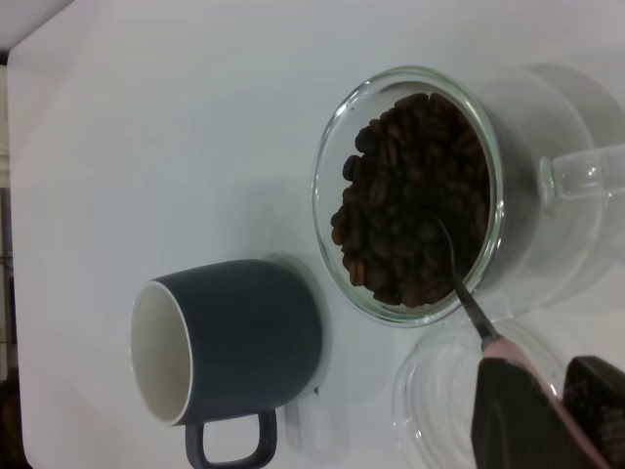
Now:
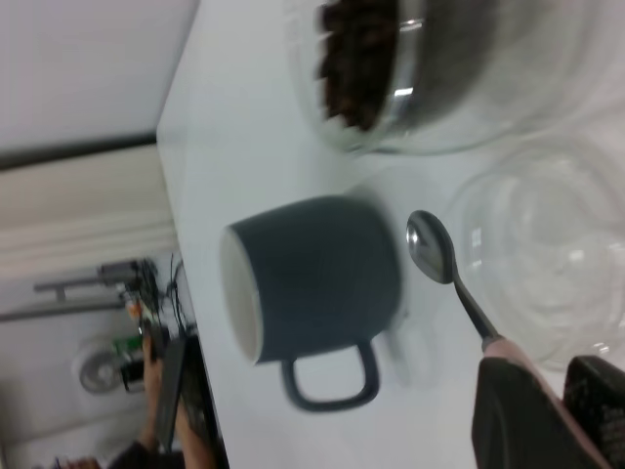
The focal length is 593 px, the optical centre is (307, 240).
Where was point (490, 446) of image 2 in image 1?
on the gripper
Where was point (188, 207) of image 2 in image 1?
[37, 156]
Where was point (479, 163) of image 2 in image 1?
hidden
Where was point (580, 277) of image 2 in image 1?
hidden
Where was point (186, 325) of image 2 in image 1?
out of view
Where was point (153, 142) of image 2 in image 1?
[0, 60]
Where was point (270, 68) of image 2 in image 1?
[207, 84]
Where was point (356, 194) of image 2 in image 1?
[286, 260]
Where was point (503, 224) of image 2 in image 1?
[445, 363]
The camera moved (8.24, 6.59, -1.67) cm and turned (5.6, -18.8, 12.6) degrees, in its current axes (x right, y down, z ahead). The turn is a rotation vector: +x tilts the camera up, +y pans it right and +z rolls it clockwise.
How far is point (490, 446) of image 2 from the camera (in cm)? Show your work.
Same point in image 1: it moves with the camera, so can't triangulate
Depth by eye: about 11.4 cm
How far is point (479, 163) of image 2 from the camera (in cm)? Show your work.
Same point in image 1: hidden, so can't triangulate
Depth by eye: about 26.5 cm
